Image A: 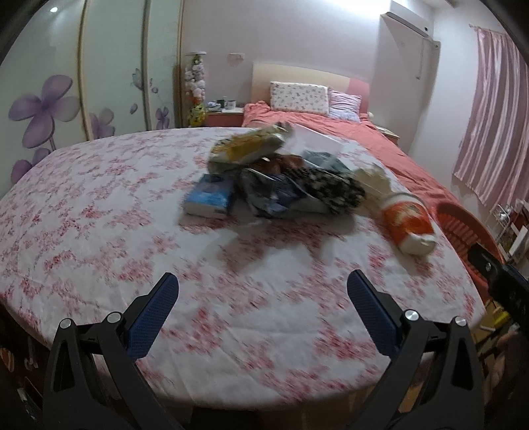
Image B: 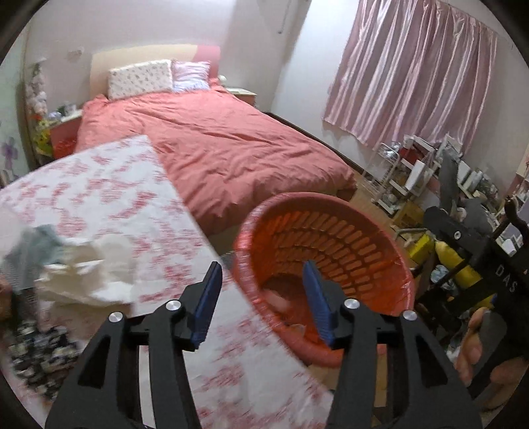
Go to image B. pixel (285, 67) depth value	248.9 cm.
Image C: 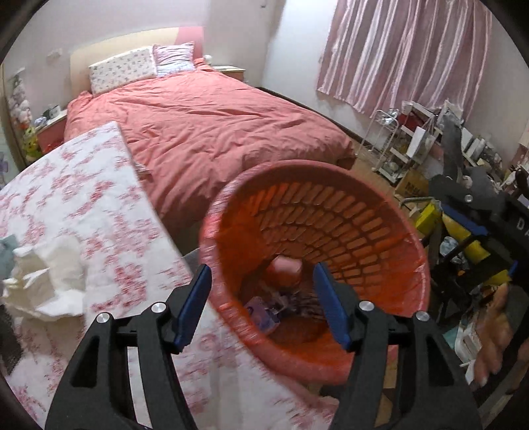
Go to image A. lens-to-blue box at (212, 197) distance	23.0 cm.
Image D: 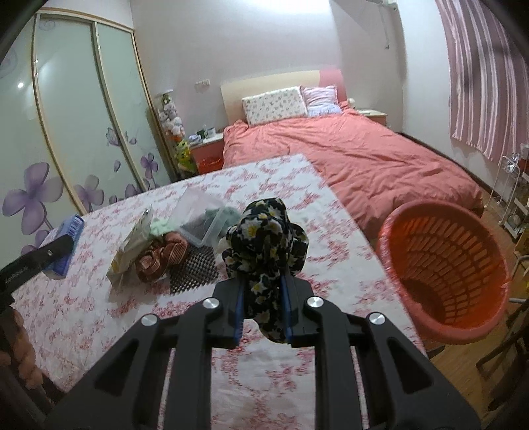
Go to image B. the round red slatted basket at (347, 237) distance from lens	36.9 cm.
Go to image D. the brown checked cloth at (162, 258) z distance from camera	25.4 cm.
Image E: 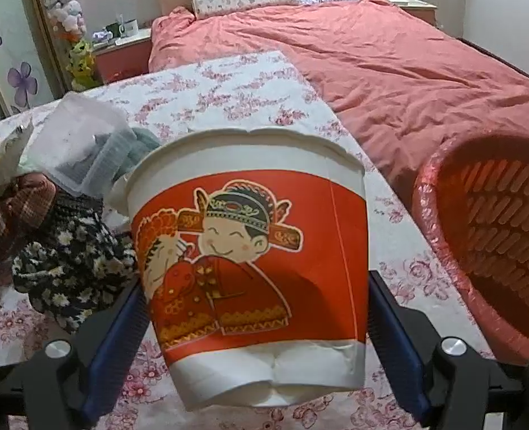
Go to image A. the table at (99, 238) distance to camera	18.6 cm.
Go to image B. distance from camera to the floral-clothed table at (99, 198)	22.0 cm.
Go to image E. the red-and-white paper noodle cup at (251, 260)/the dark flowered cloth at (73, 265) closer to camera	The red-and-white paper noodle cup.
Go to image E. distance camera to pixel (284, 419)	14.2 cm.
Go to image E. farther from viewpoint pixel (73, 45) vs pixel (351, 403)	Pixel (73, 45).
